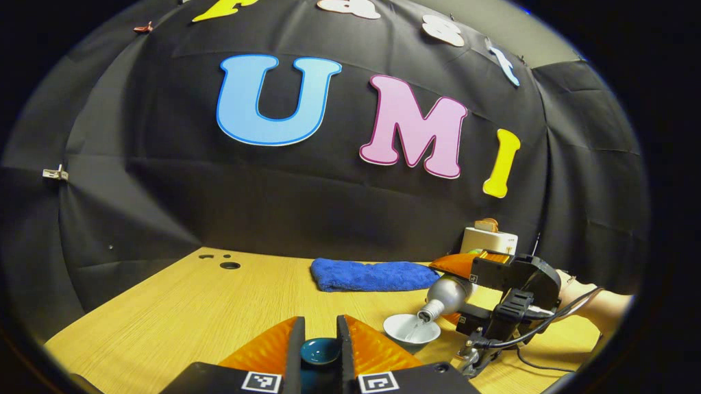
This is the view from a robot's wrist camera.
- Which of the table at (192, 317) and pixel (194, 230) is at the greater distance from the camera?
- pixel (194, 230)
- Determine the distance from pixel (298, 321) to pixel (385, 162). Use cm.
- 55.0cm
